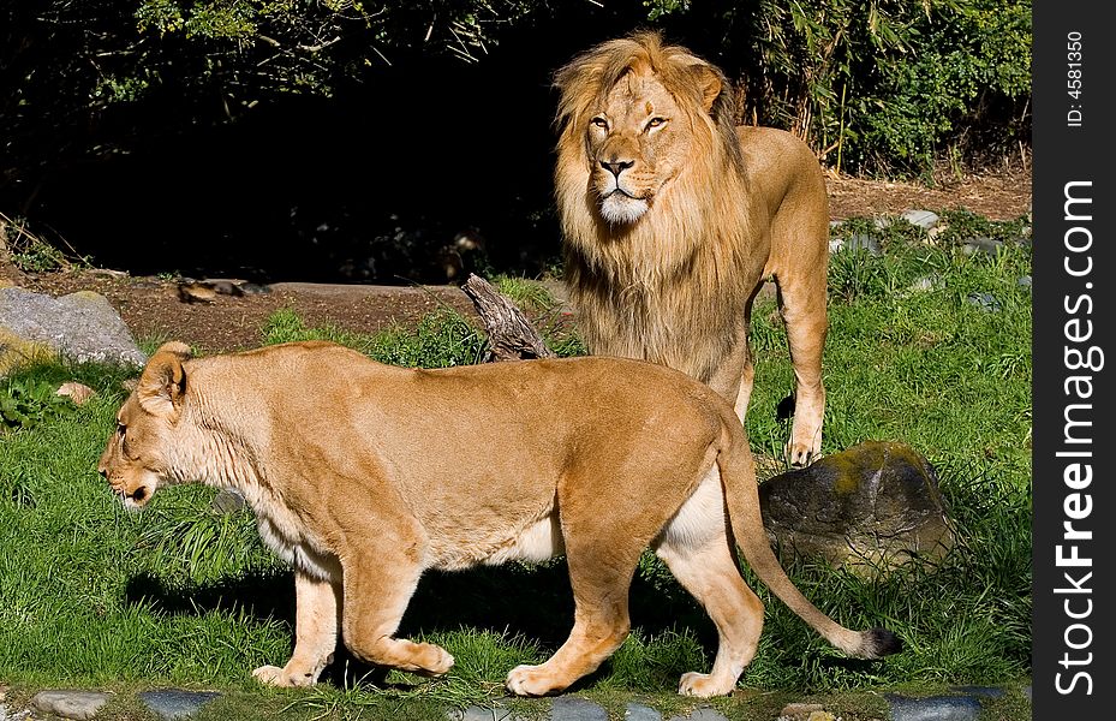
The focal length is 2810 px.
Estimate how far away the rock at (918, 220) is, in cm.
2390.6
